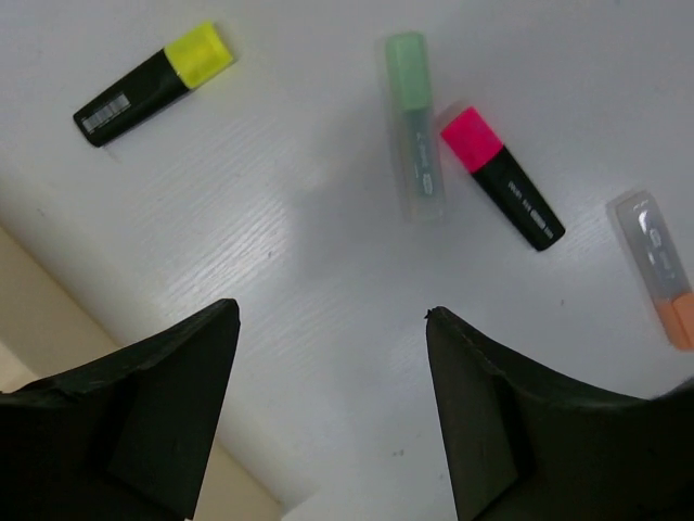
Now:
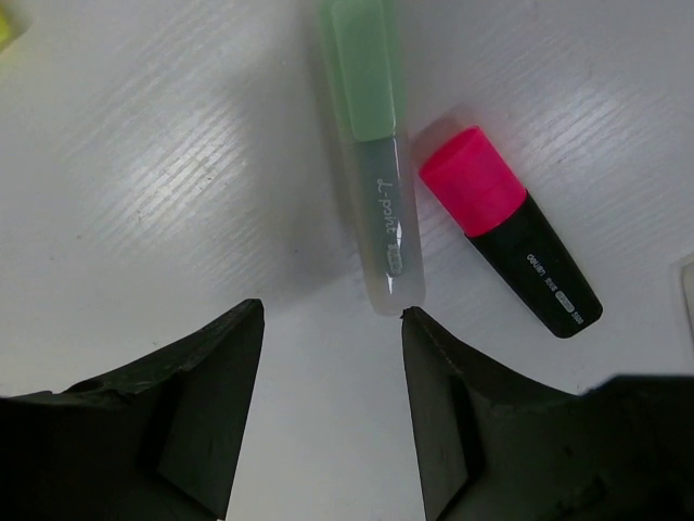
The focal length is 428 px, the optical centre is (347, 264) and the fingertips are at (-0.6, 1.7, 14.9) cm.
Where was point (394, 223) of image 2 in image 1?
[427, 161]
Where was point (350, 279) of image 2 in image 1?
[398, 207]
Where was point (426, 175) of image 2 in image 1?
[444, 134]
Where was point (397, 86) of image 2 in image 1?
[428, 83]
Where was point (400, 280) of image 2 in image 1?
[431, 199]
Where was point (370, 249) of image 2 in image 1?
[412, 178]
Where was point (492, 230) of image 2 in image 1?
[483, 166]
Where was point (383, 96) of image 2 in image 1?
[421, 86]
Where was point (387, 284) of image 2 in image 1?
[423, 202]
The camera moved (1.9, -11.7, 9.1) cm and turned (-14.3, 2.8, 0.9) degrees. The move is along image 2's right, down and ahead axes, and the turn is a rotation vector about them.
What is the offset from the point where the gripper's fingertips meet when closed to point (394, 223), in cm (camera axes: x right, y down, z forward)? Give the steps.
Match in image 1: (427, 161)
Lens distortion: small
Without the rotation = (427, 161) rotated by (14.3, -2.8, -0.9) degrees = (410, 38)
Parallax in y = 38 - 223 = -185 px
Pixels from centre = 38 - 264 = -226 px
Depth = (focal length × move down - pixels from centre × move ahead) / parallax = (428 × (-11.7) - (-226) × 9.1) / (-185) = (-5007.6 - (-2056.6)) / (-185) = -2951 / (-185) = 16.0 cm
Right of the camera = (x - centre x) × depth / focal length = (394 - 347) × 16.0 / 428 = 1.8 cm
Down from the camera = (y - centre y) × depth / focal length = (223 - 264) × 16.0 / 428 = -1.5 cm
From the fingertips = (right, down, depth) - fingertips = (1.8, -1.5, 16.0) - (-0.6, 1.7, 14.9) = (2.4, -3.2, 1.1) cm
Is that point where the fingertips would close? no
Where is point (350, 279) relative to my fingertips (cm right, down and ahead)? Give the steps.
Match in image 1: (398, 207)
Lens distortion: small
Without the rotation = (398, 207) rotated by (14.3, -2.8, -0.9) degrees = (378, 92)
Parallax in y = 92 - 279 = -187 px
Pixels from centre = 92 - 264 = -172 px
Depth = (focal length × move down - pixels from centre × move ahead) / parallax = (428 × (-11.7) - (-172) × 9.1) / (-187) = (-5007.6 - (-1565.2)) / (-187) = -3442.4 / (-187) = 18.4 cm
Right of the camera = (x - centre x) × depth / focal length = (350 - 347) × 18.4 / 428 = 0.1 cm
Down from the camera = (y - centre y) × depth / focal length = (279 - 264) × 18.4 / 428 = 0.6 cm
From the fingertips = (right, down, depth) - fingertips = (0.1, 0.6, 18.4) - (-0.6, 1.7, 14.9) = (0.7, -1.1, 3.5) cm
Is that point where the fingertips would close? no
